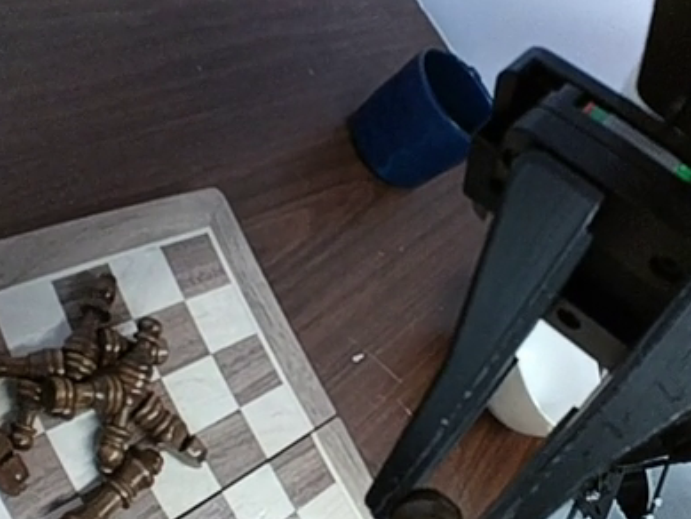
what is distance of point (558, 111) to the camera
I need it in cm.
12.1cm
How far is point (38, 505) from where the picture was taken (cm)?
20.6cm
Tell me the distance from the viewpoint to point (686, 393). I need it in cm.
9.6cm
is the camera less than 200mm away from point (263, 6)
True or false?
false
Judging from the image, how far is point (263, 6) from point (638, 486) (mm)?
583mm
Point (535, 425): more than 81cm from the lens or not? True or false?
false
